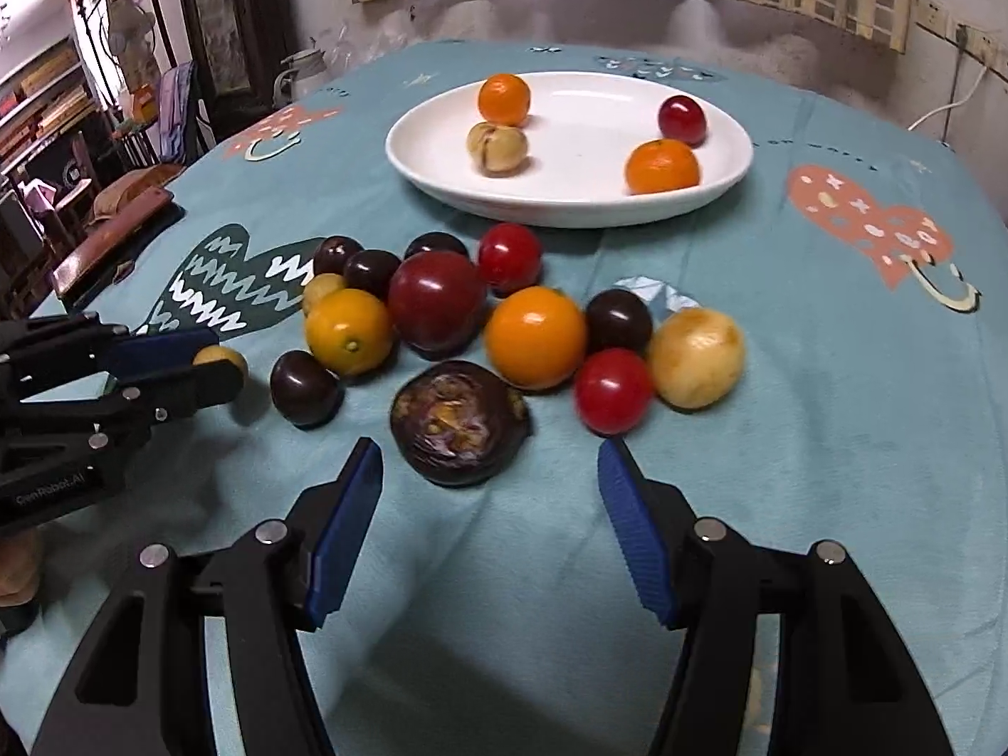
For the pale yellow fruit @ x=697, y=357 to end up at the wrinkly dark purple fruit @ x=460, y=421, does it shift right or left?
left
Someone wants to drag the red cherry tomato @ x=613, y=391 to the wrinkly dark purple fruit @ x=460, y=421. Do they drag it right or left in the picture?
left
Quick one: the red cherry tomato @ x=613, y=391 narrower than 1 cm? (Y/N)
N
